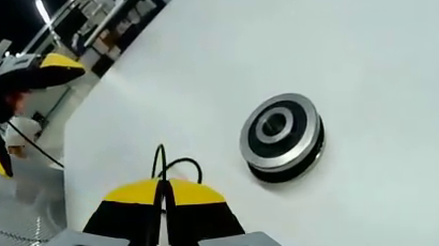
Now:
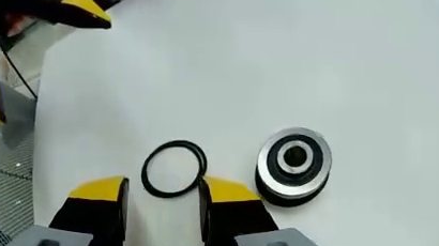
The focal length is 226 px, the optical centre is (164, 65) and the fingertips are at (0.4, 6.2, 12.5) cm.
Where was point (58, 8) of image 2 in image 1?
[40, 73]
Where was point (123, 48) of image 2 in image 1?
[127, 96]
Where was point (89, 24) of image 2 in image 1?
[69, 77]
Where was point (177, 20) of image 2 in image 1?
[164, 54]
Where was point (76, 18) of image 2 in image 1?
[57, 76]
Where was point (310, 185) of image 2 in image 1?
[299, 147]
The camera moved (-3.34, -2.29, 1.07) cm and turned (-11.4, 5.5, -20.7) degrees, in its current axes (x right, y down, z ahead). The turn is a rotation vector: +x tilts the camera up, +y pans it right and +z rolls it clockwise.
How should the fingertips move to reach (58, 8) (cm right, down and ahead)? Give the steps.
Match in image 1: (40, 73)
Lens distortion: too large to triangulate
Estimated depth ≈ 16.3 cm
Right of the camera ≈ -8.6 cm
Down from the camera ≈ -4.7 cm
From the fingertips = (right, down, depth) - fingertips = (-8.6, -4.7, 16.3) - (0.4, 6.2, 12.5) = (-9.0, -10.9, 3.8) cm
Would closing now pinch that exact spot? no
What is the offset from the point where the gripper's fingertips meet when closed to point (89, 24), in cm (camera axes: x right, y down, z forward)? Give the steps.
Match in image 1: (69, 77)
Lens distortion: small
Corrected for the turn = (69, 77) rotated by (11.4, -5.5, 20.7) degrees = (50, -9)
Disparity in x = 50 - 89 = -39 px
Pixels from centre = 50 - 164 = -114 px
Depth = (focal length × move right - pixels from centre × move ahead) / disparity = (226 × (-3.34) - (-114) × 1.07) / (-39) = (-754.84 - (-121.98)) / (-39) = -632.86 / (-39) = 16.2 cm
Right of the camera ≈ -5.7 cm
Down from the camera ≈ -3.2 cm
From the fingertips = (right, down, depth) - fingertips = (-5.7, -3.2, 16.2) - (0.4, 6.2, 12.5) = (-6.1, -9.4, 3.7) cm
Would closing now pinch that exact spot? no
